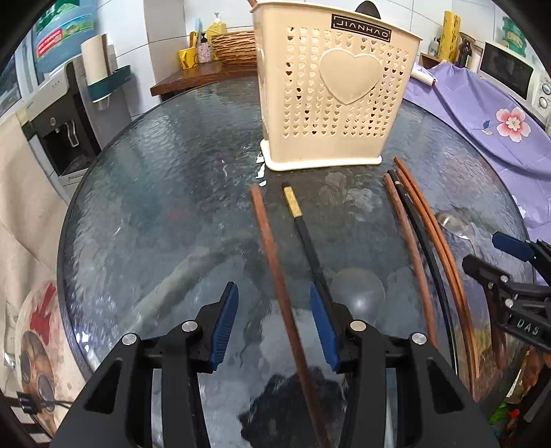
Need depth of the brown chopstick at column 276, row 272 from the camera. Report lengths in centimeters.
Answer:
13.9 centimeters
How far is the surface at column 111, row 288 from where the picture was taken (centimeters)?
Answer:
12.6 centimeters
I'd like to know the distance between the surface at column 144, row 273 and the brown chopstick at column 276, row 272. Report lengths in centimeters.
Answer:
10.0 centimeters
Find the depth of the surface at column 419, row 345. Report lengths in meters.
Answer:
0.055 meters
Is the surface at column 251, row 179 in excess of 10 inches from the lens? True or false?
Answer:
false
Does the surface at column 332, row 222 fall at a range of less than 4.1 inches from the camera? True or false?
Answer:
false
